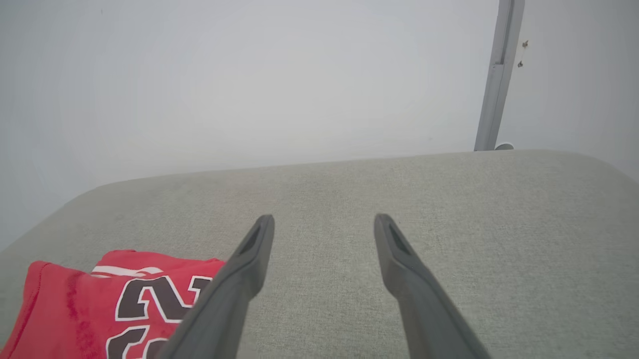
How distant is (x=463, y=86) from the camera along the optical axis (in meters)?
0.527

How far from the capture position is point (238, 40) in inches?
21.03

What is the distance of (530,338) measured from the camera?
0.585 ft

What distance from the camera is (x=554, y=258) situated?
22.4 cm

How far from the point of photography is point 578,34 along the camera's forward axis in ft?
1.623

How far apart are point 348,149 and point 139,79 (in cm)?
56.6

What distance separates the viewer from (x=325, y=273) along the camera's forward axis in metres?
0.255

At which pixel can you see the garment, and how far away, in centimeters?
(110, 304), 21.1 centimeters

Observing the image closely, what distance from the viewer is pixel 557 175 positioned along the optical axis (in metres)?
0.324

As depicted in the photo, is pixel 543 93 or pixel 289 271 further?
pixel 543 93

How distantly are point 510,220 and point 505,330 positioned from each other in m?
0.130

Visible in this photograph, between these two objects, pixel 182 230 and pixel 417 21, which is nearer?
pixel 182 230

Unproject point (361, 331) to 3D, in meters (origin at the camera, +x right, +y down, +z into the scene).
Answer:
(0.036, 0.129, 0.206)

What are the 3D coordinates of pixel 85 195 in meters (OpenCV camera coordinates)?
(-0.622, 0.045, 0.639)

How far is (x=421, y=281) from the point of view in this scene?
2.87 inches

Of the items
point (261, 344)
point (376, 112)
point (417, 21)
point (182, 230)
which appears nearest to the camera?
point (261, 344)

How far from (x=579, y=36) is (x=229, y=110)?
0.813 metres

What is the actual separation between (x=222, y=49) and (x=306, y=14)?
203 mm
